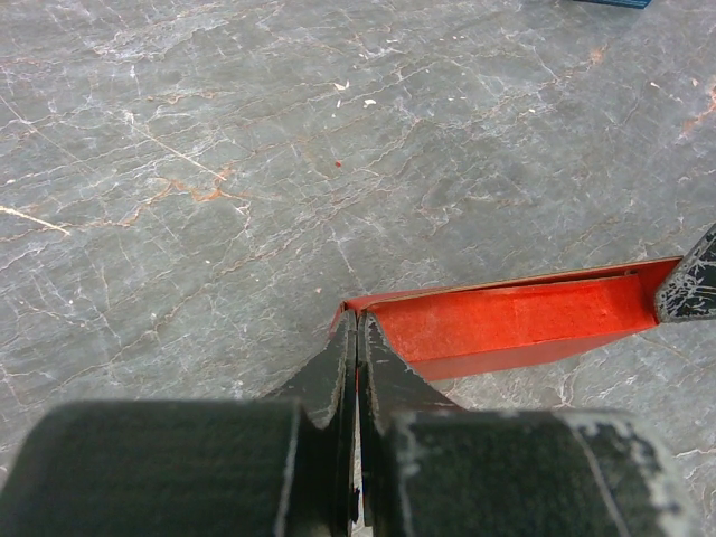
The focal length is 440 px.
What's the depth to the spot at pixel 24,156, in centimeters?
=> Roughly 25.4 cm
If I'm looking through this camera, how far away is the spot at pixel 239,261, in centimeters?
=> Roughly 24.5 cm
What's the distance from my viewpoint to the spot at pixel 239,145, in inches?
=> Roughly 11.1 in
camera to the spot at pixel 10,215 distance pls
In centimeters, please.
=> Roughly 23.6 cm
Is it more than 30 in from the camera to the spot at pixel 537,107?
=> No
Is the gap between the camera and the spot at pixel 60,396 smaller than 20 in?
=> Yes
